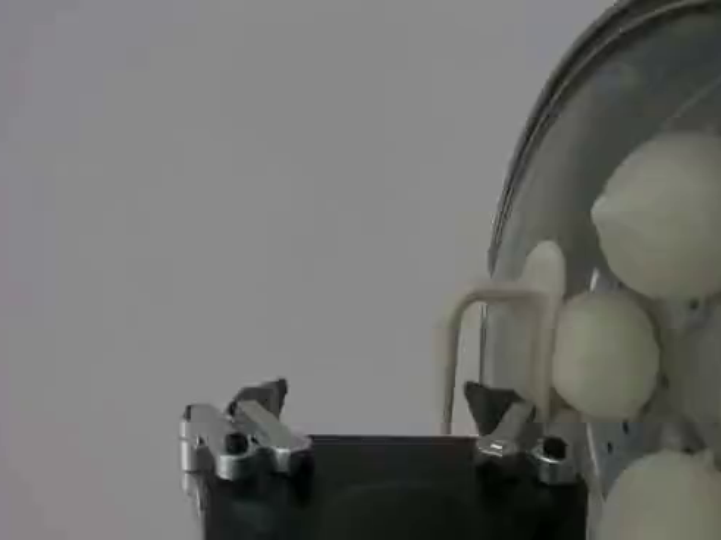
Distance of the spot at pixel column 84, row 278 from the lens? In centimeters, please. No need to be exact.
Roughly 49 cm.
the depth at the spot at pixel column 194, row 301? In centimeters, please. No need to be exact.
49 cm or so.
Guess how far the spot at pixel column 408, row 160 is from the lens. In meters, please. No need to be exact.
Looks like 0.48 m.
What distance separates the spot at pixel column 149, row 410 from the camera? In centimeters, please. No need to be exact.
Estimated at 51 cm.
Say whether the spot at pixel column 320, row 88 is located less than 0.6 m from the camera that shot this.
yes
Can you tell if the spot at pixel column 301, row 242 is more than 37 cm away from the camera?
yes
